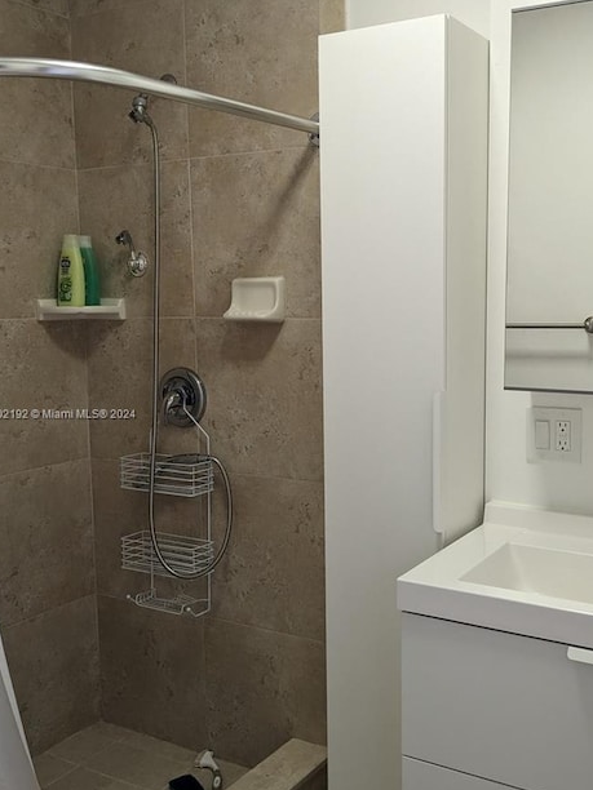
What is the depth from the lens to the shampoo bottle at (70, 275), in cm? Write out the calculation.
Opposite edges: (71, 234), (70, 307)
True size across the line of sight ≈ 21.7 cm
Size in the image = √((71 − 70)² + (307 − 234)²) = 73 px
Focal length ≈ 860 px
Depth = focal length × true size / size in the image = 860 × 21.7 / 73 = 255.6 cm
